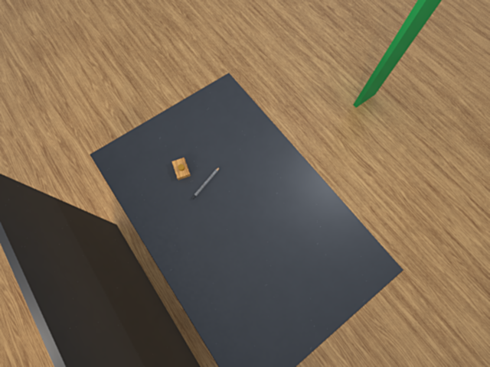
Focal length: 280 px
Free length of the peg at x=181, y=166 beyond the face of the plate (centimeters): 1.1
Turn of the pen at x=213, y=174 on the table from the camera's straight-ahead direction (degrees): 37
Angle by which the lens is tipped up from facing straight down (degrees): 19
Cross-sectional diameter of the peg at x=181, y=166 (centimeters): 2.2
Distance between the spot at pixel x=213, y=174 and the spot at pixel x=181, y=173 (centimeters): 11.3
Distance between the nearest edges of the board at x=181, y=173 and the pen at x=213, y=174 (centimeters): 5.8
